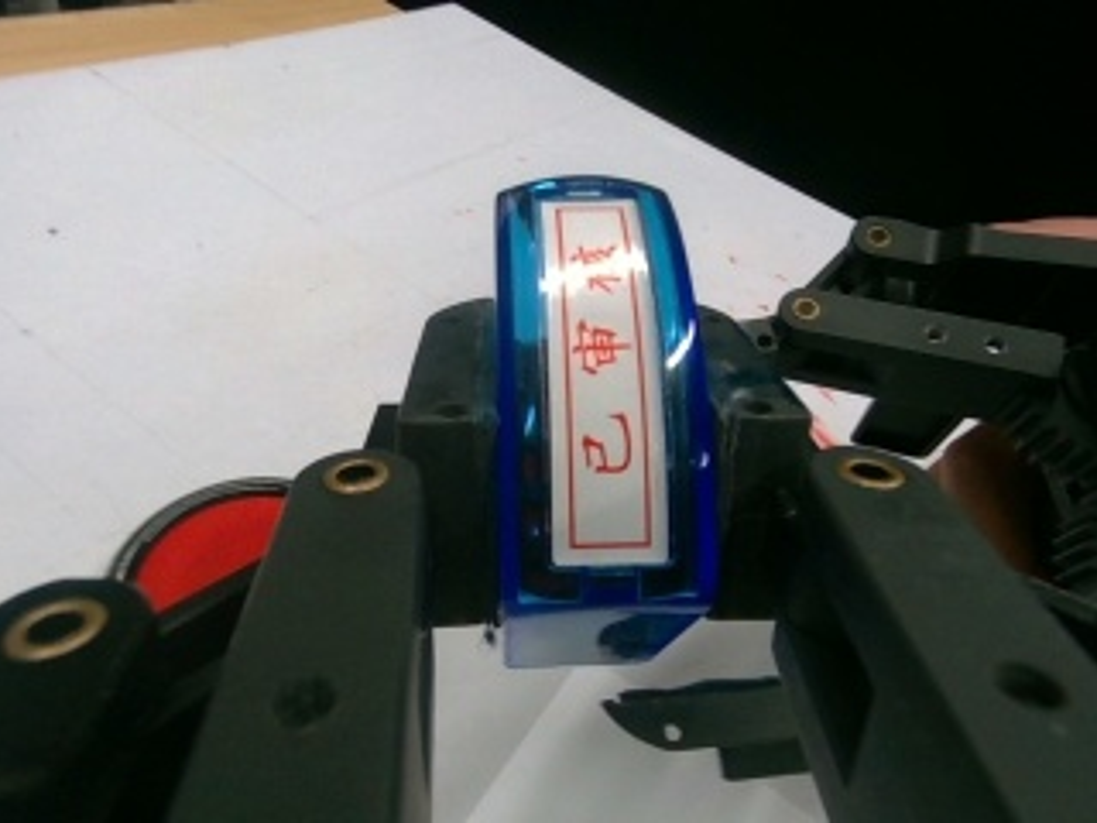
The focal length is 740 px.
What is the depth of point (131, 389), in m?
0.227
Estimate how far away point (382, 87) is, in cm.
41.7
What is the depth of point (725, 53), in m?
0.578
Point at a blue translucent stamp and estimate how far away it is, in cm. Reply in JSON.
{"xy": [608, 450], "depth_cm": 8.7}
